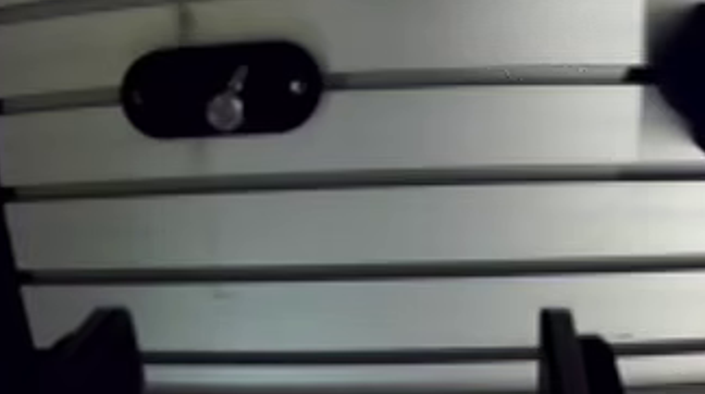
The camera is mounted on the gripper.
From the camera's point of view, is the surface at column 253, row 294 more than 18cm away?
yes

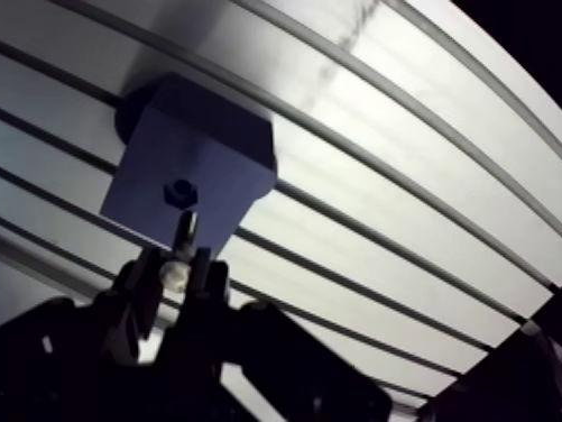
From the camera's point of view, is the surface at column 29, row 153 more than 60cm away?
no

